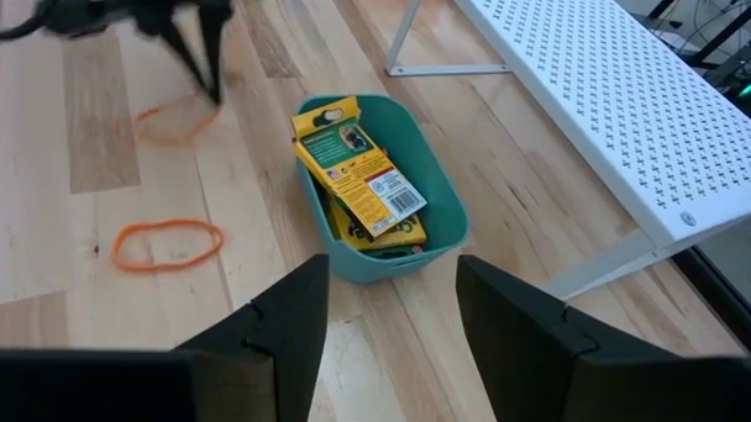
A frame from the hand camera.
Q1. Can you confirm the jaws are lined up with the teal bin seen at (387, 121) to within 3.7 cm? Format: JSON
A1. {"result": true}

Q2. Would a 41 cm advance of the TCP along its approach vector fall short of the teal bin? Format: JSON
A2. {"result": false}

